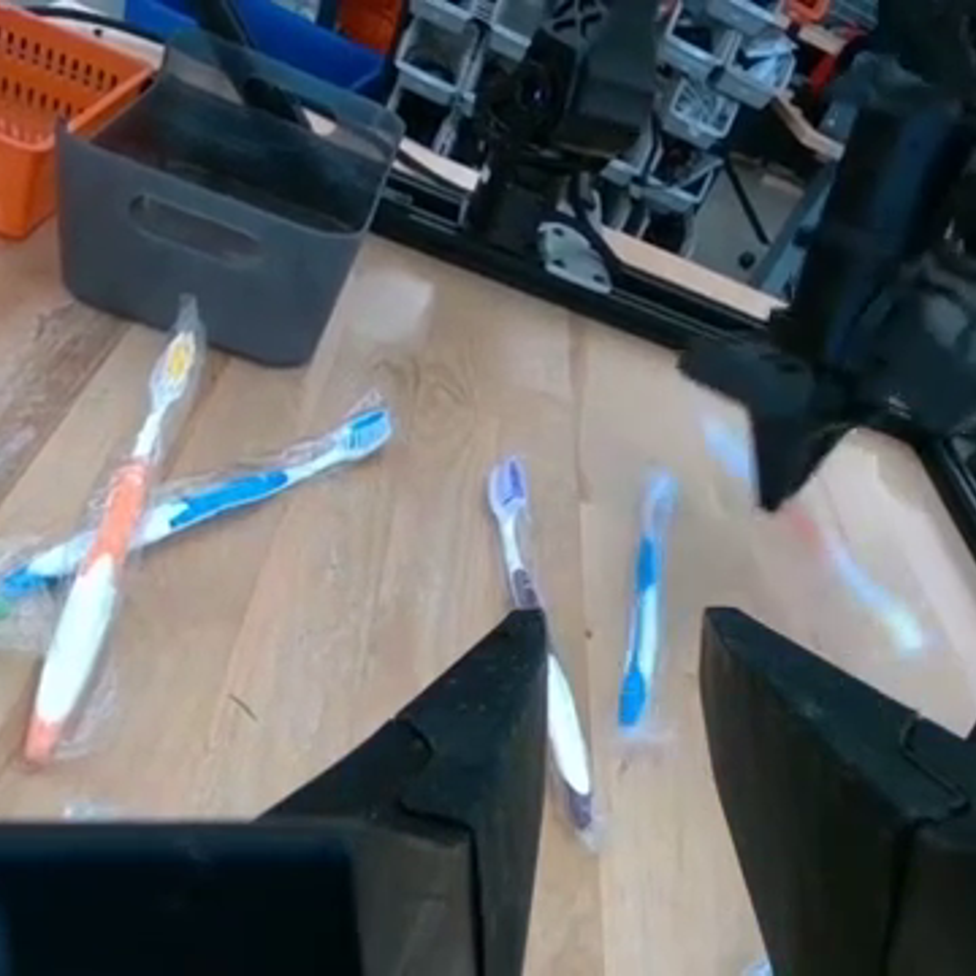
In which direction, left or right, would the grey bin at column 191, row 229 travel across the frame if it were taken away from the middle? Answer: Left
If you covered the left half of this photo with your hand, would most of the grey bin at column 191, row 229 still be visible? Answer: No
